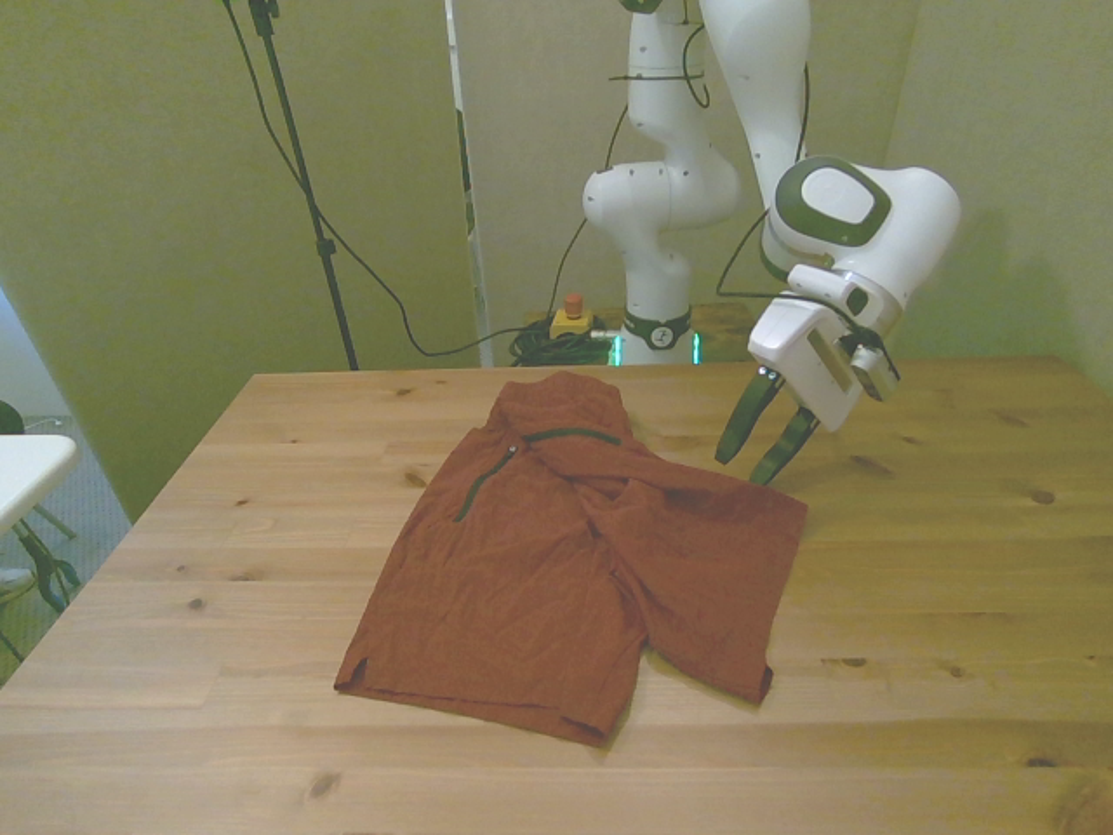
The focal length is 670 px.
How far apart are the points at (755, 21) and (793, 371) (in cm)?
36.9
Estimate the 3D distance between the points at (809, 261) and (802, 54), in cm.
22.7
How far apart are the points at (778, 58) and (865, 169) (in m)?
0.16
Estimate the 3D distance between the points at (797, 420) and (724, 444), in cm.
11.3
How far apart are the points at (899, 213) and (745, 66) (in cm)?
23.7
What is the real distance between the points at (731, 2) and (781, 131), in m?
0.15
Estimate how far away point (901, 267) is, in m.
0.64
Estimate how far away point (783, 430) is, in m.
0.72
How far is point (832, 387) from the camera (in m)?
0.69
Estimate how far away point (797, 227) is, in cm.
66.6
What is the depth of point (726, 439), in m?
0.66
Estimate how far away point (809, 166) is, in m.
0.66
